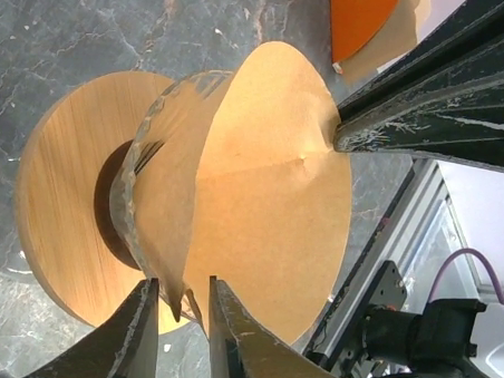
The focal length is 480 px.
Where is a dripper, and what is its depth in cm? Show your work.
Position in the image: (65, 228)
Edge pixels: (66, 311), (102, 76)
Apparent span = sqrt((102 - 66)**2 + (311 - 76)**2) = 238 px
Real span ~ 9.8 cm
Depth = focal length * real span / apparent span = 480 * 9.8 / 238 = 19.8 cm
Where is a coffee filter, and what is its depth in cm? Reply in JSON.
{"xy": [265, 183], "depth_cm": 20.5}
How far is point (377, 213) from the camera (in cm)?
62.8
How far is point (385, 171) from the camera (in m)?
0.64
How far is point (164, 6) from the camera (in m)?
0.41
